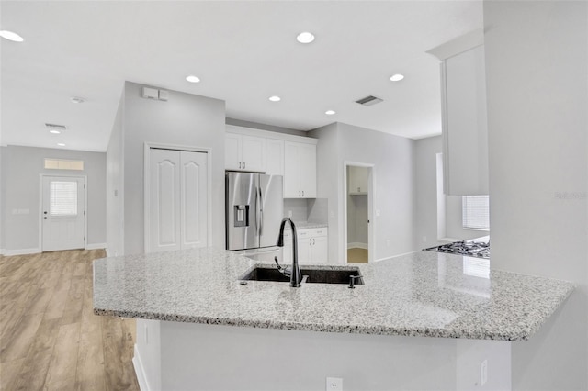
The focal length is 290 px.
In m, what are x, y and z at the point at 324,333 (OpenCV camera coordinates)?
(0.13, 0.58, 1.21)

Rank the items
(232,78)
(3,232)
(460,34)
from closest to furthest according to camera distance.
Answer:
(460,34) < (232,78) < (3,232)

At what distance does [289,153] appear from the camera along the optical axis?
5.04 metres

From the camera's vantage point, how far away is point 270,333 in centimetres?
124

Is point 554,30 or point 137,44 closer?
point 554,30

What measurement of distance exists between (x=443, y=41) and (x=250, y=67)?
69.2 inches

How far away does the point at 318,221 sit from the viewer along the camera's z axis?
530 centimetres

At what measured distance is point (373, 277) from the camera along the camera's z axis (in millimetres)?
1536

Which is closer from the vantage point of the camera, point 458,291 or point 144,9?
point 458,291

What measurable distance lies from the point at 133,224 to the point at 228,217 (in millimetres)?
1092

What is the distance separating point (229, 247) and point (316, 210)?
2.04 metres

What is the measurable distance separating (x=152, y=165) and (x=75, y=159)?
5.89 meters

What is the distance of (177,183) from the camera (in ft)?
11.4

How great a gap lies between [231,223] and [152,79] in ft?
6.22

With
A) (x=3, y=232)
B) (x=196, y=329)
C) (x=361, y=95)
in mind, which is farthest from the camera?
(x=3, y=232)

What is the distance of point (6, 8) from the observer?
1.99 metres

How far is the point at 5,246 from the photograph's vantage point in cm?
681

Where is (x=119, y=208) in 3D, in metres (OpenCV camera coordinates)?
(-2.03, 0.16, 3.39)

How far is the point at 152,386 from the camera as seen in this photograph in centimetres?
164

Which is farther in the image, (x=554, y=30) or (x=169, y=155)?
(x=169, y=155)

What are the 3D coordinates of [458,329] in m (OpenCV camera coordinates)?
(0.53, 0.43, 0.94)

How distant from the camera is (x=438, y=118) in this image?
187 inches

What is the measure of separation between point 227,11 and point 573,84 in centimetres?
207
